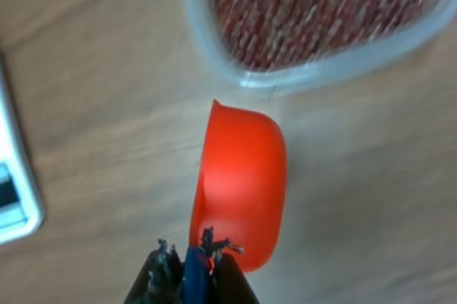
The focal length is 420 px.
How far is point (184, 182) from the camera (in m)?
0.33
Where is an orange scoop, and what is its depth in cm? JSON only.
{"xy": [243, 169], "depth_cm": 13.3}
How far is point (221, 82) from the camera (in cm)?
32.5
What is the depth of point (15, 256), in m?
0.36
